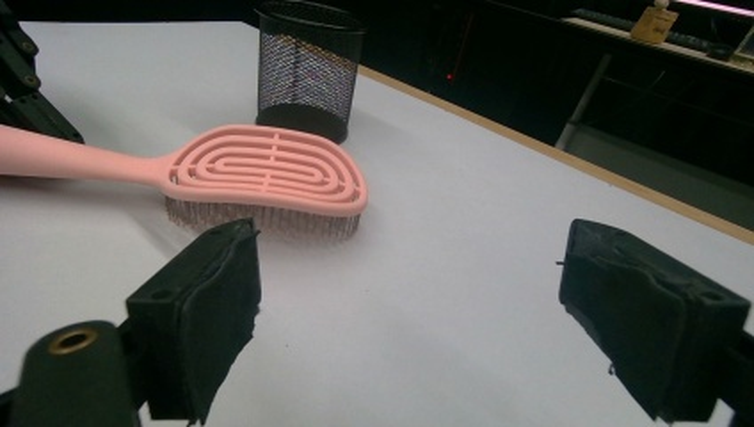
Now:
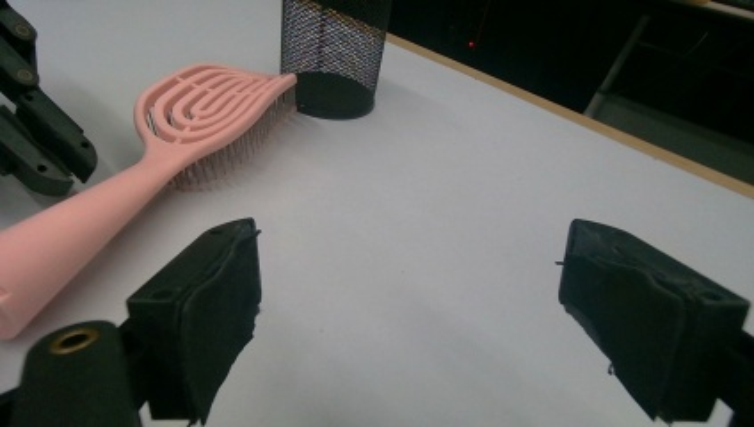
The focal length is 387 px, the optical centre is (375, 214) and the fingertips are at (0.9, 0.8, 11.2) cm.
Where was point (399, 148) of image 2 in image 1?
[370, 175]
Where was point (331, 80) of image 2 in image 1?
[305, 112]
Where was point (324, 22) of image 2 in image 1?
[299, 57]
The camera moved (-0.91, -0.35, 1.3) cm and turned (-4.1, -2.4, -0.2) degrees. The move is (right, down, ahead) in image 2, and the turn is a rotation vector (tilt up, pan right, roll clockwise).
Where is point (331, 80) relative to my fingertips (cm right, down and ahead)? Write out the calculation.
Same point in image 1: (305, 112)
Lens distortion: small
Without the rotation = (305, 112) rotated by (4.1, 2.4, 0.2) degrees = (321, 82)
Parallax in x = 321 - 331 = -10 px
Pixels from centre = 321 - 375 = -54 px
Depth = (focal length * move right - pixels from centre * move ahead) / parallax = (387 * (-0.91) - (-54) * 1.3) / (-10) = (-352.17 - (-70.2)) / (-10) = -281.97 / (-10) = 28.2 cm
Right of the camera = (x - centre x) * depth / focal length = (331 - 375) * 28.2 / 387 = -3.2 cm
Down from the camera = (y - centre y) * depth / focal length = (80 - 214) * 28.2 / 387 = -9.8 cm
From the fingertips = (right, down, depth) - fingertips = (-3.2, -9.8, 28.2) - (0.9, 0.8, 11.2) = (-4.1, -10.6, 17.0) cm
Between the fingers? no
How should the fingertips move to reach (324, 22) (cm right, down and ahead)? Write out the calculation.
Same point in image 1: (299, 57)
Lens distortion: small
Without the rotation = (299, 57) rotated by (4.1, 2.4, 0.2) degrees = (314, 25)
Parallax in x = 314 - 324 = -10 px
Pixels from centre = 314 - 375 = -61 px
Depth = (focal length * move right - pixels from centre * move ahead) / parallax = (387 * (-0.91) - (-61) * 1.3) / (-10) = (-352.17 - (-79.3)) / (-10) = -272.87 / (-10) = 27.3 cm
Right of the camera ~ -3.6 cm
Down from the camera ~ -13.7 cm
From the fingertips = (right, down, depth) - fingertips = (-3.6, -13.7, 27.3) - (0.9, 0.8, 11.2) = (-4.5, -14.5, 16.1) cm
Between the fingers? no
